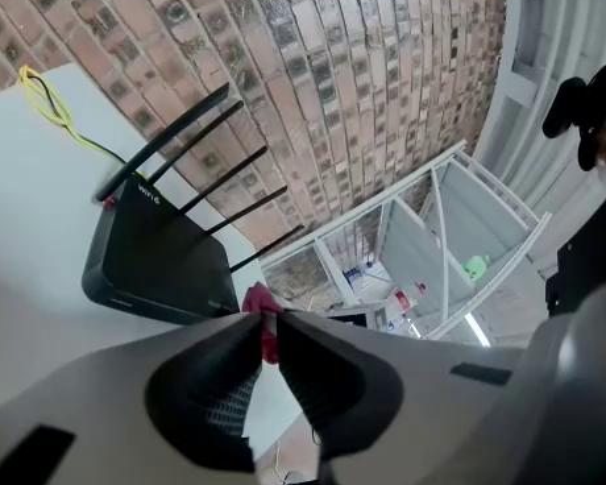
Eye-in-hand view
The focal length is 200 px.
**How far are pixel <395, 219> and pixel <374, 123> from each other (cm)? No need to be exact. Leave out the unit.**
60

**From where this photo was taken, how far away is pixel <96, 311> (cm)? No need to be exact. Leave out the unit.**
13

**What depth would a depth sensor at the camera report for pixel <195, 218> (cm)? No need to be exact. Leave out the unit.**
44

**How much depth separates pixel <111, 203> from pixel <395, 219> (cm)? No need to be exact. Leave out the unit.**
90

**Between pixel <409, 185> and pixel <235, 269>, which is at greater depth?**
pixel <409, 185>

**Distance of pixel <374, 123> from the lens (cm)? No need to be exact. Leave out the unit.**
61

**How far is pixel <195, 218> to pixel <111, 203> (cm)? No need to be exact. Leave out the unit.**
27

